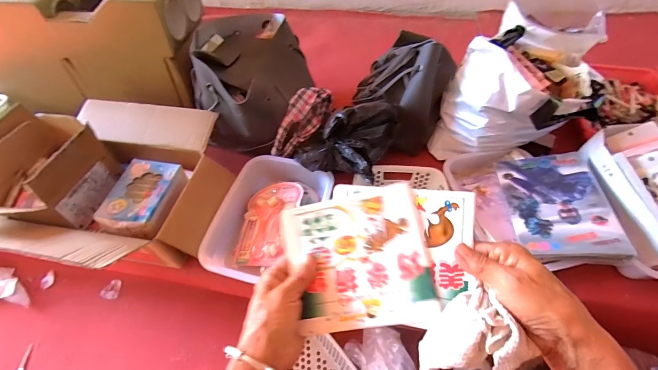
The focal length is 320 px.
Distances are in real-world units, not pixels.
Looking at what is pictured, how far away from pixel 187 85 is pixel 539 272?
83.6 centimetres

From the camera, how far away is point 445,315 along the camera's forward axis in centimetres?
28.6

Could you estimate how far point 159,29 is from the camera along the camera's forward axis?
0.696 meters

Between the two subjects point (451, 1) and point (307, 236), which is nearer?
point (307, 236)

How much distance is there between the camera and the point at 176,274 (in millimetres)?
716

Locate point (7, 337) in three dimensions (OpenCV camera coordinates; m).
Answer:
(-0.761, 0.360, 0.749)

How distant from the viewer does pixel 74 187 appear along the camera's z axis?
0.622 meters

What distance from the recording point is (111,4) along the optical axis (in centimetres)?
65.7

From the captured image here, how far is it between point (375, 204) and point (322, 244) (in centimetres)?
7.1

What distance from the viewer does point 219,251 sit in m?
0.648

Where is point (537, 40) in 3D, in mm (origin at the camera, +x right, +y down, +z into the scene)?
(462, -319, 700)

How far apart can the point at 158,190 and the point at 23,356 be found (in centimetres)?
54.9

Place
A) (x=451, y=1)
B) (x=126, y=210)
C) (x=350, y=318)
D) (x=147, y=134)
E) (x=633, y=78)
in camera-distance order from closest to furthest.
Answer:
(x=350, y=318)
(x=126, y=210)
(x=147, y=134)
(x=633, y=78)
(x=451, y=1)

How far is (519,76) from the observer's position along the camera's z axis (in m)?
0.605

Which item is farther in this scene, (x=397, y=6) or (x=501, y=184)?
(x=397, y=6)

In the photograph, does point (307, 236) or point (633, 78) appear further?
point (633, 78)

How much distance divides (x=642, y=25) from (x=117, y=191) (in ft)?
6.327

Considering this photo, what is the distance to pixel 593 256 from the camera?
0.548 m

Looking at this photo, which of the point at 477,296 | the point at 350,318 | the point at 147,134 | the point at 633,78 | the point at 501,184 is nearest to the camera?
the point at 477,296

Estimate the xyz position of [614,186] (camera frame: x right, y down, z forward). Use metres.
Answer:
(0.550, 0.004, 0.610)

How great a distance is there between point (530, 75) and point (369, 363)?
2.244 ft

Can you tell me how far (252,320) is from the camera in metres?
0.296

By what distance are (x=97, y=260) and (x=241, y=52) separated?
57.8 centimetres
